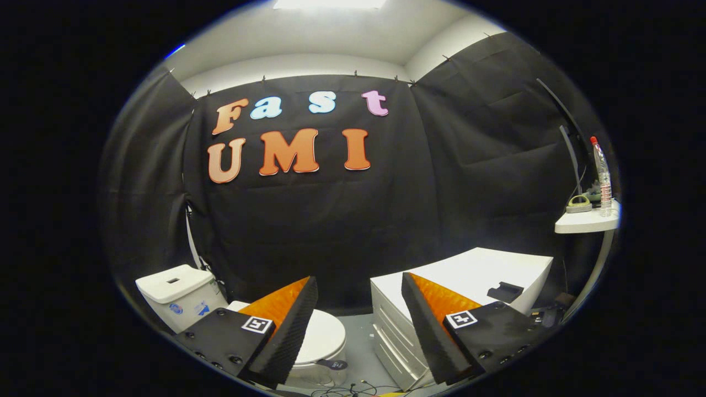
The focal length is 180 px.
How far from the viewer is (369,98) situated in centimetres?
123.8

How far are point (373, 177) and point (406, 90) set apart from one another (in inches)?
42.01

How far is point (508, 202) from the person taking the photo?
0.804m

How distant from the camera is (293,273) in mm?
1171

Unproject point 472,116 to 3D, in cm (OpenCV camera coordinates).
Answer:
(77.6, -70.0, 89.9)

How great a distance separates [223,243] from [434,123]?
6.522 ft

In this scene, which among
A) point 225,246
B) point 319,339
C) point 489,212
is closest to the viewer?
point 319,339

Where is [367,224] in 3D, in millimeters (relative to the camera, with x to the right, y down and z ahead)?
(65, 148, 1229)

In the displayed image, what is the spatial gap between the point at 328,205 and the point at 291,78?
1.372 meters

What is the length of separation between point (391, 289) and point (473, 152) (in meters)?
1.080

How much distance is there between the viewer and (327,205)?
117.5cm

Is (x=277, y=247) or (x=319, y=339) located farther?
(x=277, y=247)

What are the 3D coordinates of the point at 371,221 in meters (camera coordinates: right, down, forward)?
(0.091, 0.122, 1.234)

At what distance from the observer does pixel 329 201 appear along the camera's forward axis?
117.4 centimetres

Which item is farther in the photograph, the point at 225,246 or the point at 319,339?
the point at 225,246

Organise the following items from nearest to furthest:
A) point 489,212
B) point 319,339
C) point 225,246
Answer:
point 319,339
point 489,212
point 225,246

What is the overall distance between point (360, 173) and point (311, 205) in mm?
410

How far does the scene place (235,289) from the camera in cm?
112.4

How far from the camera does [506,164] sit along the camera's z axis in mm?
775

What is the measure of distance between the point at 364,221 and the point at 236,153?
1.096m

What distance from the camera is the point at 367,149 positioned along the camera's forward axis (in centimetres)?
121.4

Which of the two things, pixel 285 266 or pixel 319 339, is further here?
pixel 285 266

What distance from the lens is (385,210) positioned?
125.4 cm
